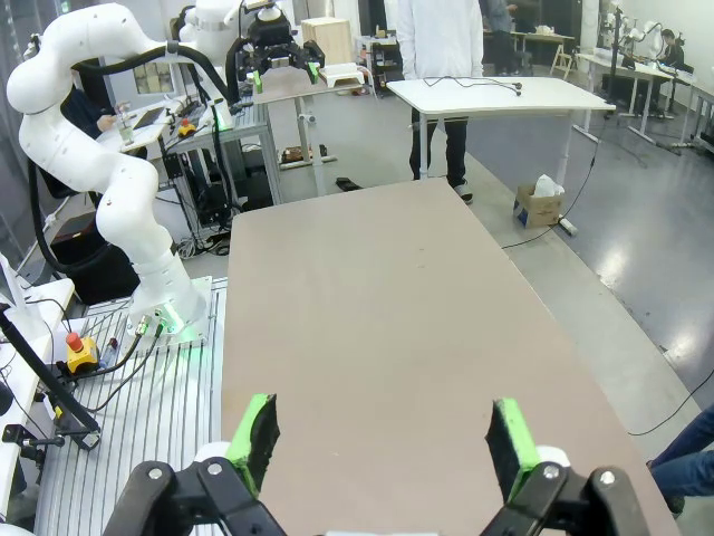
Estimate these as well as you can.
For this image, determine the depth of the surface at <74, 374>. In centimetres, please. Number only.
82.1
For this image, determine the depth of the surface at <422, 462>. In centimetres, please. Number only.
50.6
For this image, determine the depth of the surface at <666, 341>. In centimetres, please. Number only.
158.8
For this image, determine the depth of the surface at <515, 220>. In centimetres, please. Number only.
247.1
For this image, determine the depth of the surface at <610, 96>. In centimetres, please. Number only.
443.8
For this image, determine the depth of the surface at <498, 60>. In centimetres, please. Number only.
515.9
